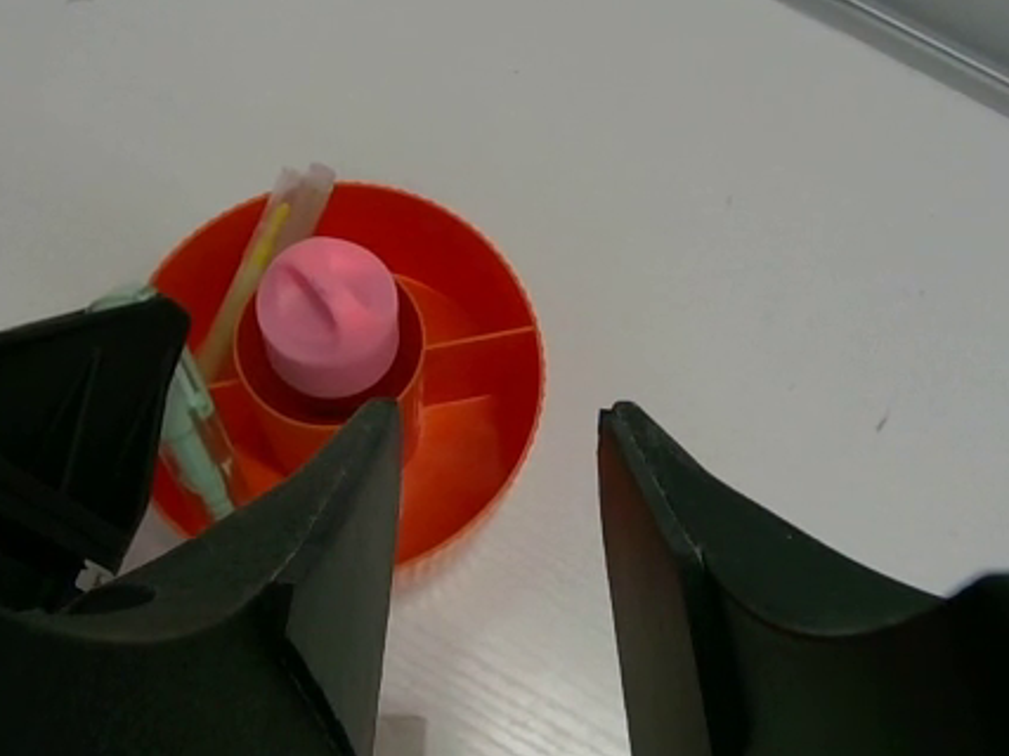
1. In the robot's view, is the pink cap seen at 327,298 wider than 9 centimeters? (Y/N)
N
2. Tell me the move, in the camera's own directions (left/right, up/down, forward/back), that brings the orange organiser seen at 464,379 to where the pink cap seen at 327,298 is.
left 3.3 centimeters / up 3.3 centimeters / back 9.9 centimeters
